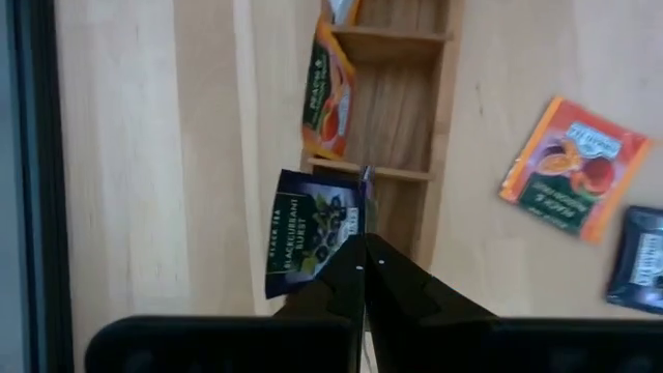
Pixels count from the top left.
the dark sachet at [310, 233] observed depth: 0.180 meters
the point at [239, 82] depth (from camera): 0.247 meters
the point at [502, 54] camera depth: 0.224 meters
